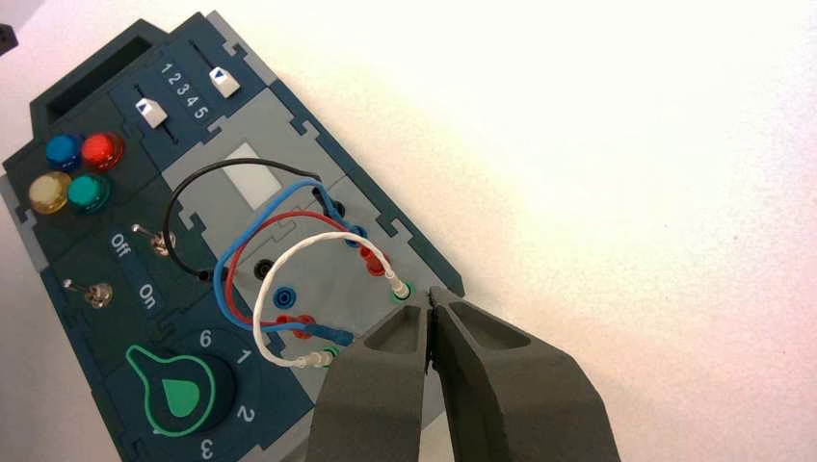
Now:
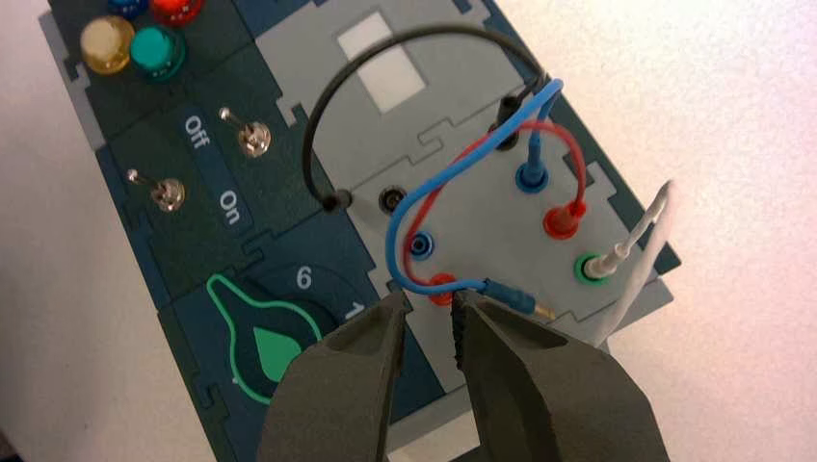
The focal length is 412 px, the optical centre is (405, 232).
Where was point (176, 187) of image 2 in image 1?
[105, 288]
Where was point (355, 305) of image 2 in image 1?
[244, 351]
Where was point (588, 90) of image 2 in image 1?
[425, 168]
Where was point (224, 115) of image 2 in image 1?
[135, 229]
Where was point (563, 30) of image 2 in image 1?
[401, 129]
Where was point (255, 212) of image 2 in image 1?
[167, 296]
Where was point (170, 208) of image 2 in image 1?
[100, 305]
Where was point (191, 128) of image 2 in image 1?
[116, 243]
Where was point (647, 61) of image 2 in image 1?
[462, 141]
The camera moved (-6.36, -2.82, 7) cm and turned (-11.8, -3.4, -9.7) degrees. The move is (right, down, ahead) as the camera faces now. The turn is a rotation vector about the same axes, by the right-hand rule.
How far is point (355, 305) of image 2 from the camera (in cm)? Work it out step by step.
Same point in image 1: (244, 351)
Lens distortion: small
With the camera's turn undone = (244, 351) rotated by (11.8, 3.4, 9.7) degrees = (266, 237)
Shift in x = 266 - 355 = -89 px
Pixels from centre = 266 - 405 = -139 px
Depth = (focal length × move right - pixels from centre × move ahead) / shift = (412 × (-6.36) - (-139) × 7) / (-89) = (-2620.32 - (-973)) / (-89) = -1647.32 / (-89) = 18.5 cm
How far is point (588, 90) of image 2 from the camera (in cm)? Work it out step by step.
Same point in image 1: (425, 168)
Lens distortion: small
With the camera's turn undone = (425, 168) rotated by (11.8, 3.4, 9.7) degrees = (470, 83)
Shift in x = 470 - 588 = -118 px
Pixels from centre = 470 - 405 = 65 px
Depth = (focal length × move right - pixels from centre × move ahead) / shift = (412 × (-6.36) - 65 × 7) / (-118) = (-2620.32 - 455) / (-118) = -3075.32 / (-118) = 26.1 cm
